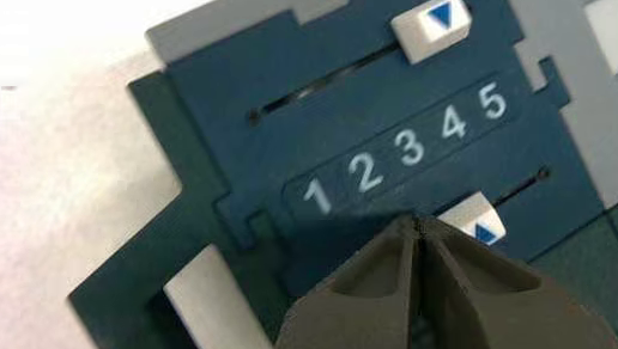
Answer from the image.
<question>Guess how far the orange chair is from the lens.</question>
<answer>I don't see any orange chair in this image.</answer>
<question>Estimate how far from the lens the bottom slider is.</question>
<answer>~14.4 cm.</answer>
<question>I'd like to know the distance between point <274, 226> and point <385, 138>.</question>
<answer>~3.9 cm.</answer>
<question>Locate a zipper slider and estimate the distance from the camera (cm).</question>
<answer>I can't spot any zipper slider.</answer>
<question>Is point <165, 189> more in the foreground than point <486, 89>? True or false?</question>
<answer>False.</answer>
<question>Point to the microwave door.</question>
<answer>I can't find the microwave door in this picture.</answer>
